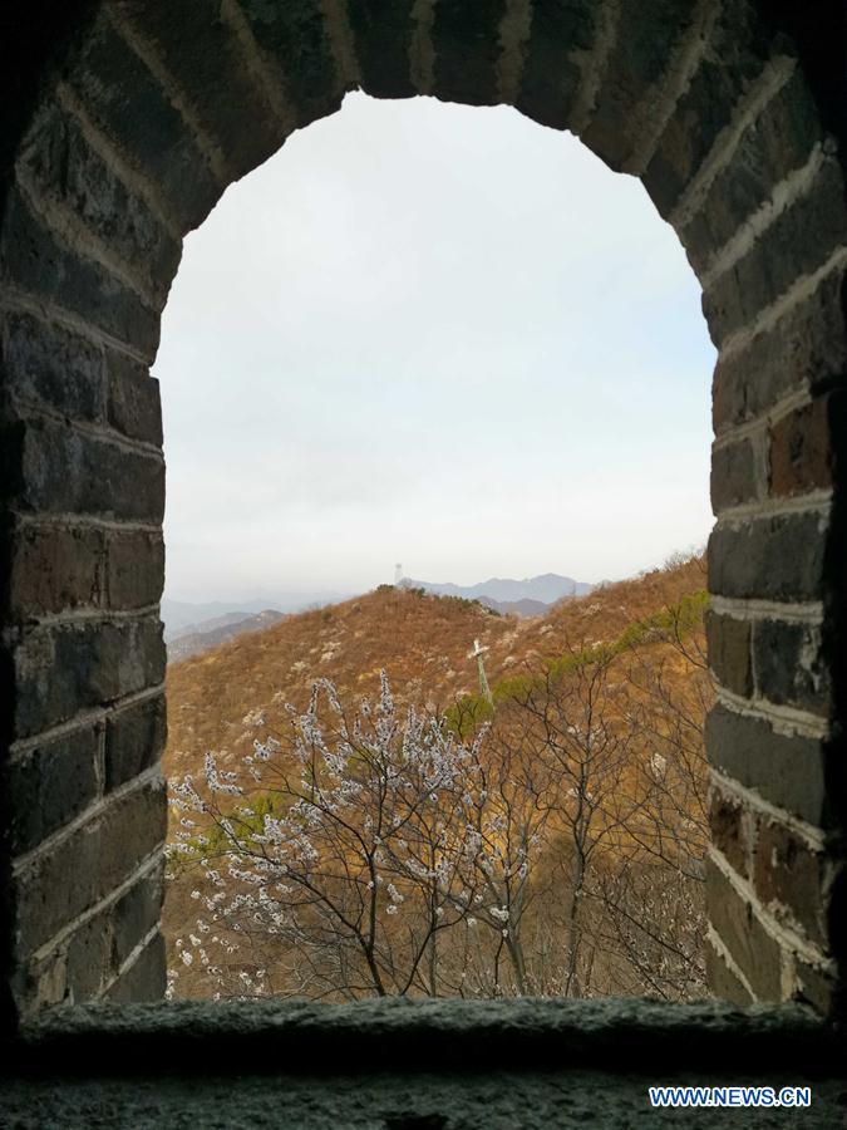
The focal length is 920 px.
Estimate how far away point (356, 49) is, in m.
1.62
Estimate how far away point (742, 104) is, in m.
1.48
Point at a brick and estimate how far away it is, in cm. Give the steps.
Pixel: (142, 122)
Edges: (87, 37), (205, 217)
Apparent size = sqrt((205 - 87)^2 + (217 - 37)^2) = 215 px
Actual size: about 36.0 cm
Distance = focal length * actual size / apparent size = 920 * 36.0 / 215 = 154.0 cm
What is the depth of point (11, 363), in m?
1.45
